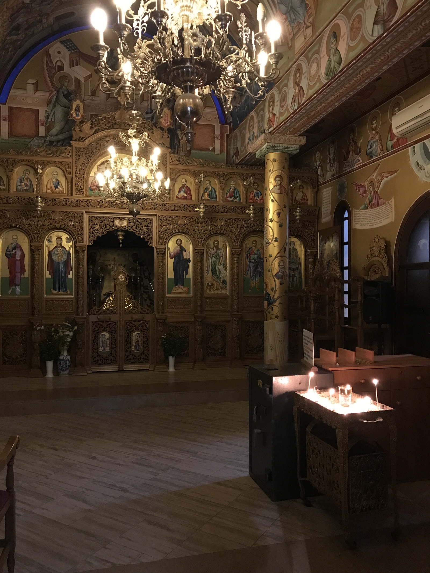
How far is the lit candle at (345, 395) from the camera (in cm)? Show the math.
Endpoints: (345, 384), (345, 407)
Actual size ≈ 17.5 cm
Apparent size = 407 - 384 = 23 px
Focal length ≈ 450 px
Distance = focal length · actual size / apparent size = 450 · 17.5 / 23 = 342.4 cm
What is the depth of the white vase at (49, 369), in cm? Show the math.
Endpoints: (49, 360), (49, 377)
Actual size ≈ 32.8 cm
Apparent size = 377 - 360 = 17 px
Distance = focal length · actual size / apparent size = 450 · 32.8 / 17 = 868.2 cm
